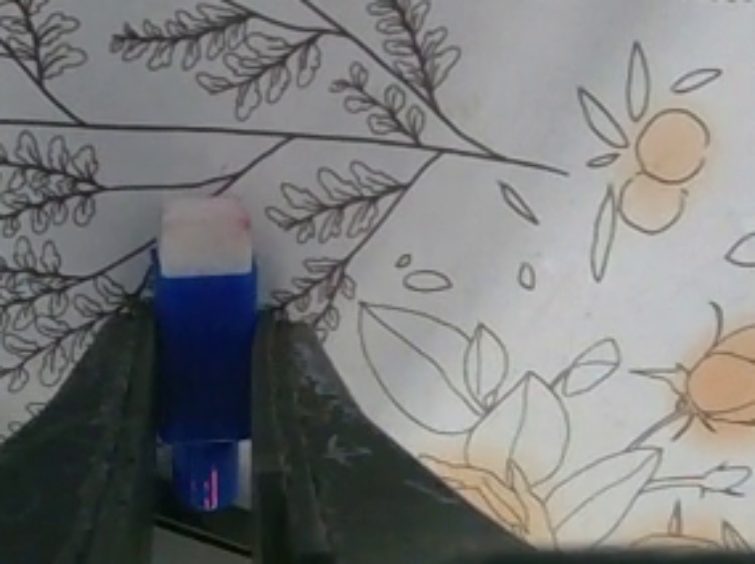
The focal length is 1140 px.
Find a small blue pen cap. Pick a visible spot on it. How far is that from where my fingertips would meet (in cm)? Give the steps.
Where the fingertips would meet: at (219, 346), depth ≈ 14.9 cm
Small blue pen cap: at (210, 282), depth ≈ 14.2 cm
Ahead = object depth - fingertip depth = 14.2 - 14.9 = -0.7 cm
Right of the fingertips ≈ -0.1 cm
Down from the fingertips ≈ -0.9 cm
Straight-line distance = √(ahead² + right² + down²) = √((-0.7)² + (-0.1)² + (-0.9)²) = 1.1 cm
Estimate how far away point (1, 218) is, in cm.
14.4
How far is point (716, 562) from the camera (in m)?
0.034
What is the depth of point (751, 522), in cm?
17.3
